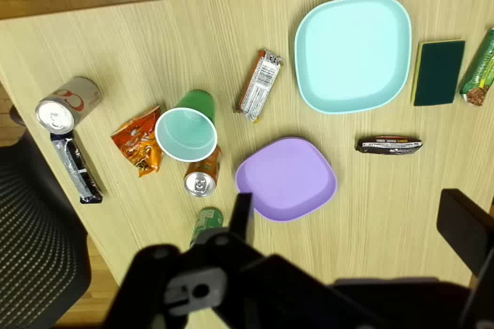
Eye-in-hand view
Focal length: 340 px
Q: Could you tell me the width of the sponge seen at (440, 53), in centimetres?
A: around 7.7 cm
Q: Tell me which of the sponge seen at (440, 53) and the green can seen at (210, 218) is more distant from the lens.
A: the green can
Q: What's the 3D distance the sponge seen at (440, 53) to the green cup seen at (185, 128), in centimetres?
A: around 44.9 cm
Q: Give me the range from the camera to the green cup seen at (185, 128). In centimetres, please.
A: around 59.8 cm
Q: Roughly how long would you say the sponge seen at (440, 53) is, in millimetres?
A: around 108 mm
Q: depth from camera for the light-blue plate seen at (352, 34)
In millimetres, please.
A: around 563 mm
